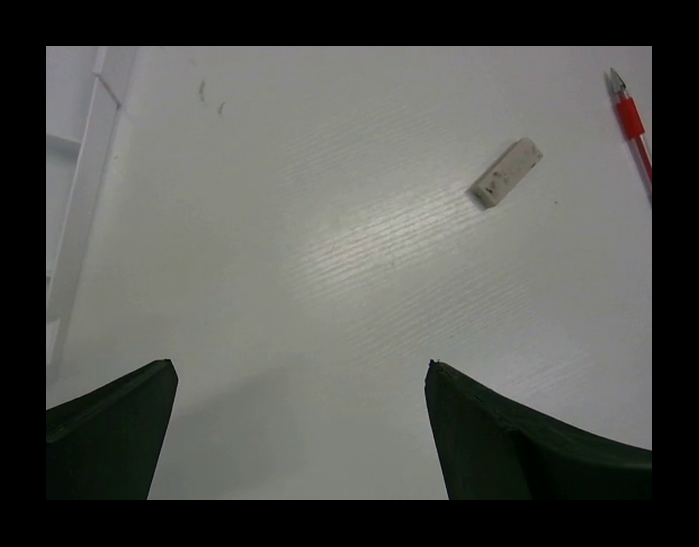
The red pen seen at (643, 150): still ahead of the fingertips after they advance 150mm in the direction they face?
Yep
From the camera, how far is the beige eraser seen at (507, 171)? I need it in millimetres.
319mm
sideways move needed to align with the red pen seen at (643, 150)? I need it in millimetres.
265mm right
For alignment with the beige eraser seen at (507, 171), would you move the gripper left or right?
Right
